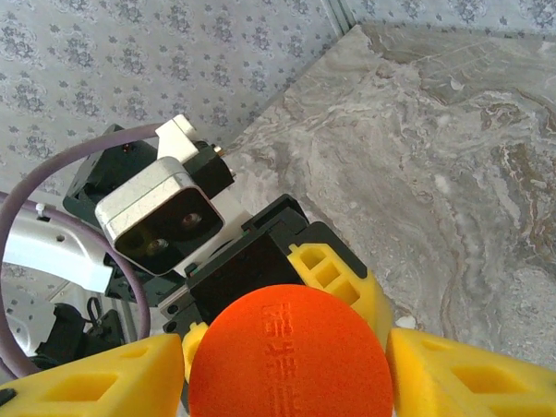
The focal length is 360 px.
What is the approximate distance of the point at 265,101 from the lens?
2.724 feet

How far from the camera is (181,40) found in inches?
27.10

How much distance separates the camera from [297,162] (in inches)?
23.88

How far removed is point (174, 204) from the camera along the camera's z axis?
144 millimetres

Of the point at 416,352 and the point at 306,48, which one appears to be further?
the point at 306,48

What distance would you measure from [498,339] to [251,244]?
0.866ft

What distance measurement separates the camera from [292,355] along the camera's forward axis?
0.083 meters

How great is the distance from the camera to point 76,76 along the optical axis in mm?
631

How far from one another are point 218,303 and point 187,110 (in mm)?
643

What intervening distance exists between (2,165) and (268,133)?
0.480 metres

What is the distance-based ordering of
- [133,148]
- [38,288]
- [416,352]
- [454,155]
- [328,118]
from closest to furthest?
[416,352], [133,148], [454,155], [328,118], [38,288]

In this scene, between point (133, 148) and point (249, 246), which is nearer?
point (249, 246)

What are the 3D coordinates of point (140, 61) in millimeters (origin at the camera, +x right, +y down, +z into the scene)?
(-255, -274, 670)

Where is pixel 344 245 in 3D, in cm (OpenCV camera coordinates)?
(3.1, 1.8, 17.1)

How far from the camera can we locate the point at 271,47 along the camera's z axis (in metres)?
0.781

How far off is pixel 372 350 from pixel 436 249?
345mm

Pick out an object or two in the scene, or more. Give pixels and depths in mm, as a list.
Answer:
- orange cap (291, 367): 82 mm

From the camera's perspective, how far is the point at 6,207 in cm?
16.2
